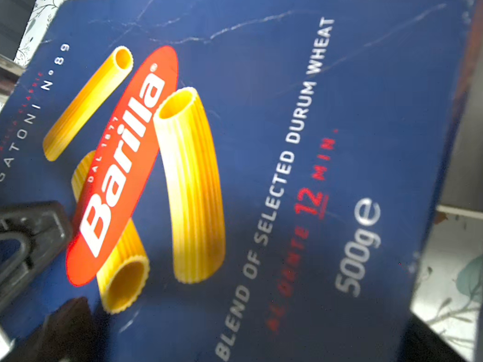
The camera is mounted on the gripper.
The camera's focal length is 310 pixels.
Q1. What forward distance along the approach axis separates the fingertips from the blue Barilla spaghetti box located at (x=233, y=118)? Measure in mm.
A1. Approx. 25 mm.

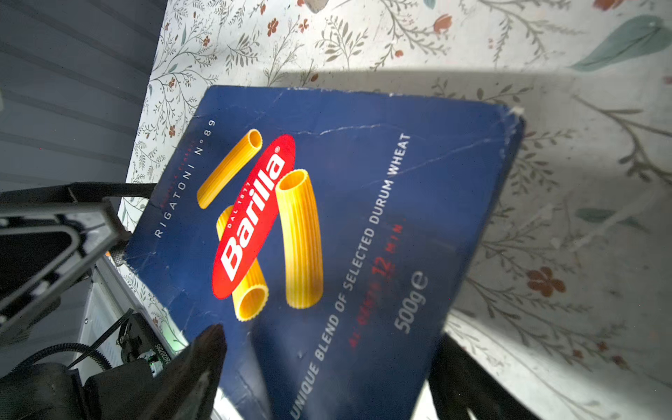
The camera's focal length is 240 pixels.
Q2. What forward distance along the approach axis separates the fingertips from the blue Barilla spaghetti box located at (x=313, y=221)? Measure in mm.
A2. Approx. 31 mm.

